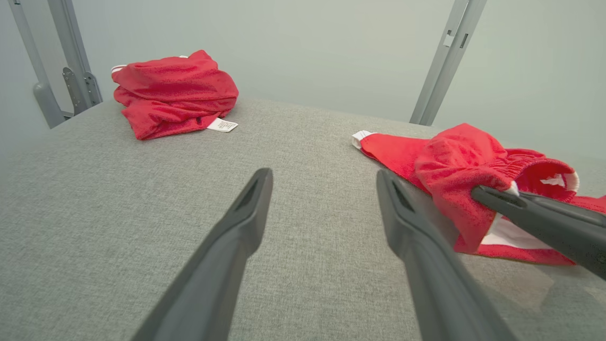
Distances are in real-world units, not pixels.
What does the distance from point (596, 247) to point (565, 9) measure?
76.8 cm

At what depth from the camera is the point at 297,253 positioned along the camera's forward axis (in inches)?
8.25

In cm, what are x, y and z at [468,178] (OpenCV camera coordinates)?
(11.6, 0.5, 17.6)

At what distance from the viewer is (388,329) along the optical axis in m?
0.175

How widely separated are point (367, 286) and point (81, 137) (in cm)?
35.8

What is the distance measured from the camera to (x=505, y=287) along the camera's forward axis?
0.663 feet

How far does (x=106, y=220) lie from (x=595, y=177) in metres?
0.650

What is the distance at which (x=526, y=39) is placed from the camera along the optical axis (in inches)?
23.56

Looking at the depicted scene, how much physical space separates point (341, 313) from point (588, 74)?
926 mm

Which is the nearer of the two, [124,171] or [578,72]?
[124,171]

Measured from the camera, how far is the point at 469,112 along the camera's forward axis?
0.726 m

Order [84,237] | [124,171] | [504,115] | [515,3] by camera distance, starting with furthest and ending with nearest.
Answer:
[504,115] > [515,3] > [124,171] > [84,237]

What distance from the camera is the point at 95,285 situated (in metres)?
0.178

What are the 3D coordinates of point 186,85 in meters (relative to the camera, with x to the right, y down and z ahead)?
(-0.142, -0.105, 0.319)

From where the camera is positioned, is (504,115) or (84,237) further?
(504,115)

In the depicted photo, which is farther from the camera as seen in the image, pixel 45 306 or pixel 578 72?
pixel 578 72

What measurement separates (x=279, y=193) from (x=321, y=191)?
1.67 inches

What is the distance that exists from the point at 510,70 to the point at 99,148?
88.7 centimetres

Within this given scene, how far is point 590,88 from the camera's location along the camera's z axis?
2.092 feet

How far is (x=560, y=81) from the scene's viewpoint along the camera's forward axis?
0.639 metres

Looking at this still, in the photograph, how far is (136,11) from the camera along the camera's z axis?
0.662 m

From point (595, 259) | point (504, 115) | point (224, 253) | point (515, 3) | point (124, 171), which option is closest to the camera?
point (224, 253)

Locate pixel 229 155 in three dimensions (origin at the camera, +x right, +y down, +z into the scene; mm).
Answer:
(-84, -18, 300)
